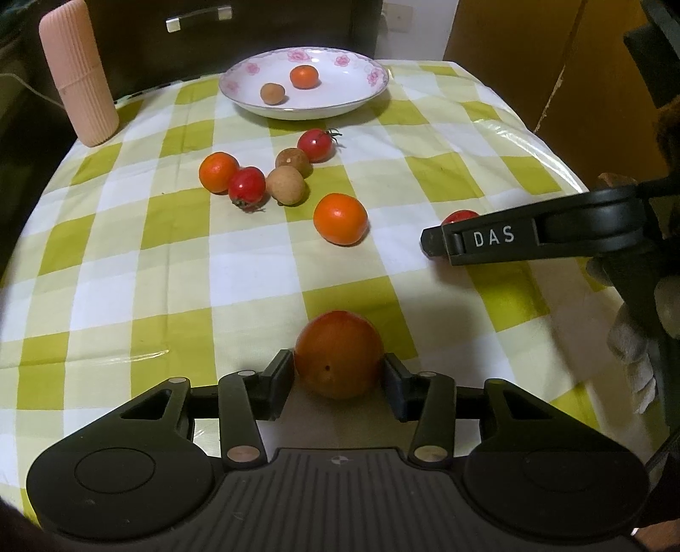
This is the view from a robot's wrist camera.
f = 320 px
Query: how far away is the point at 223,330 from the camera in this shot
Roughly is fine.
Result: 18 centimeters
Query: Which is the closer of the two, the point at 125,176 or the point at 127,308?
Result: the point at 127,308
Query: Along the viewing direction, how far away is the point at 271,152? Roughly is fine.
Result: 26 centimeters
Query: What distance is the point at 293,511 from the camera at? Roughly is fine.
Result: 5 centimeters
Query: farther from camera: the point at 579,295 than the point at 200,422? Return a boolean.
Result: true
